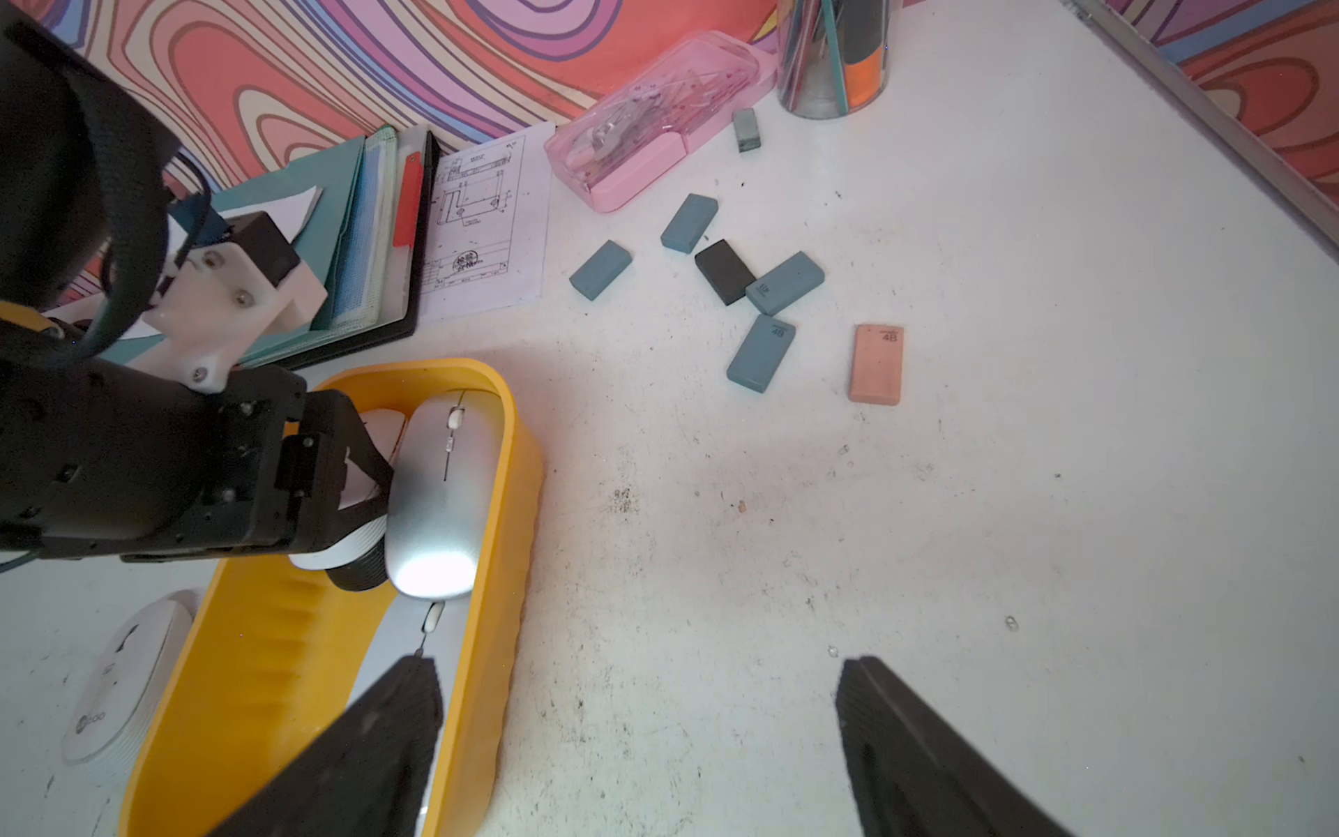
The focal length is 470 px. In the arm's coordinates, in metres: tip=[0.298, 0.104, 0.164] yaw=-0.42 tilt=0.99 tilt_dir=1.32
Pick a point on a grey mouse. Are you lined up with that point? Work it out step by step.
Grey mouse: at (439, 501)
Where the gripper would land if it went straight down: (726, 691)
Gap right in the picture: about -0.138 m
Gap up in the picture: about 0.080 m
Picture right, in the arm's axes = (cos(yaw), sin(yaw)) = (cos(-0.42), sin(-0.42)) = (0.913, -0.408)
Picture up, in the arm's axes = (-sin(yaw), cos(yaw)) = (0.408, 0.913)
Move = gap right * picture right + gap up * picture up = -0.138 * (0.913, -0.408) + 0.080 * (0.408, 0.913) = (-0.093, 0.129) m
Target = tip + move = (0.298, 0.104) + (-0.093, 0.129) = (0.205, 0.233) m
Length of the move = sqrt((-0.093)^2 + 0.129^2) = 0.159 m
Lined up (within 0.02 m)? 0.159 >= 0.02, so no
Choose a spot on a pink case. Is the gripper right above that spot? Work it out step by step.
Pink case: at (648, 123)
Where the gripper would land if it went straight down: (726, 691)
Gap right in the picture: about -0.037 m
Gap up in the picture: about 0.409 m
Picture right, in the arm's axes = (cos(yaw), sin(yaw)) = (cos(-0.42), sin(-0.42)) = (0.913, -0.408)
Picture up, in the arm's axes = (-sin(yaw), cos(yaw)) = (0.408, 0.913)
Move = gap right * picture right + gap up * picture up = -0.037 * (0.913, -0.408) + 0.409 * (0.408, 0.913) = (0.133, 0.389) m
Target = tip + move = (0.298, 0.104) + (0.133, 0.389) = (0.431, 0.493) m
Length of the move = sqrt(0.133^2 + 0.389^2) = 0.411 m
Lined up (within 0.02 m)? 0.411 >= 0.02, so no
